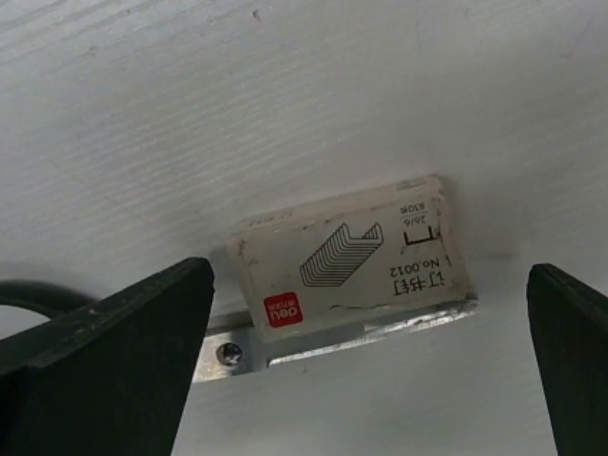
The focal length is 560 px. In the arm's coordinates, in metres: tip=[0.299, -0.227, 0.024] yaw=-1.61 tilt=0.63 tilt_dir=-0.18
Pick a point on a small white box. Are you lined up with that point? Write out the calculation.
Small white box: at (356, 257)
Spot straight below the gripper: (366, 271)
Offset right in the image ≈ -0.002 m
Offset up in the image ≈ 0.008 m
Image right, in the arm's axes = (cos(yaw), sin(yaw)) = (cos(-1.61), sin(-1.61)) = (-0.039, -0.999)
Image up, in the arm's axes = (-sin(yaw), cos(yaw)) = (0.999, -0.039)
Move = offset right · image right + offset up · image up = -0.002 · (-0.039, -0.999) + 0.008 · (0.999, -0.039) = (0.008, 0.002) m
Target = tip + move = (0.299, -0.227) + (0.008, 0.002) = (0.307, -0.225) m
Length of the move = √(0.008² + 0.002²) = 0.008 m
Lined up (within 0.02 m)? 0.008 < 0.02, so yes
